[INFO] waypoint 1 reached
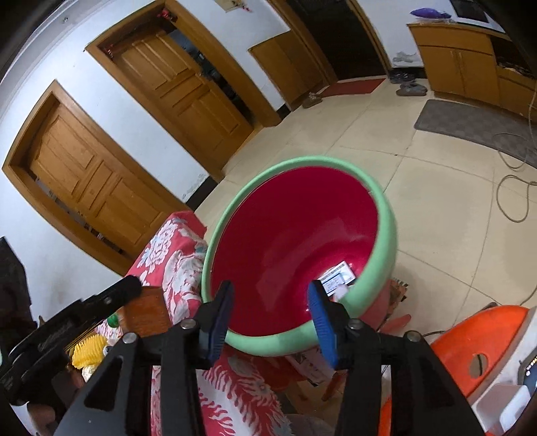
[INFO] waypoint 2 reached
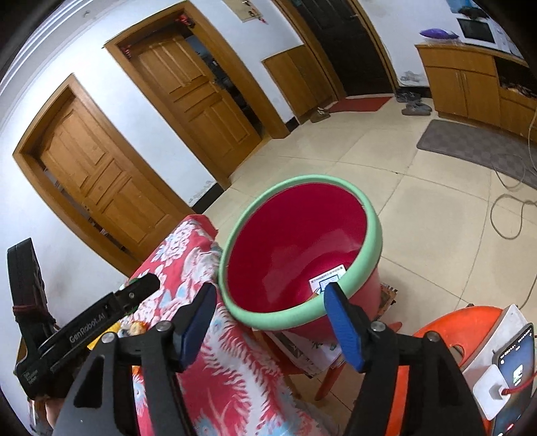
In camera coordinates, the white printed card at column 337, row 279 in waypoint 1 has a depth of 38 centimeters.
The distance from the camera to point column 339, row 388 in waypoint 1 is 47 centimeters.
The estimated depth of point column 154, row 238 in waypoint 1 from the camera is 43 centimeters.
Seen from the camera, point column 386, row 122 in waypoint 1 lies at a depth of 103 centimeters.
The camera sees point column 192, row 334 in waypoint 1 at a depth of 7 centimeters.
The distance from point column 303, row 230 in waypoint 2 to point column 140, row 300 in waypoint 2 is 32 centimeters.
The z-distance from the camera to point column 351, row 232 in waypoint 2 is 35 centimeters.
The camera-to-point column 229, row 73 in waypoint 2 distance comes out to 168 centimeters.
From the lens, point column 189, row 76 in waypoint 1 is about 161 centimeters away.
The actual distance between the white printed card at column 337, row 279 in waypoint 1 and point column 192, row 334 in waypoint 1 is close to 36 centimeters.
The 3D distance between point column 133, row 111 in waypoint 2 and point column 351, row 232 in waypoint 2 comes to 189 centimeters.
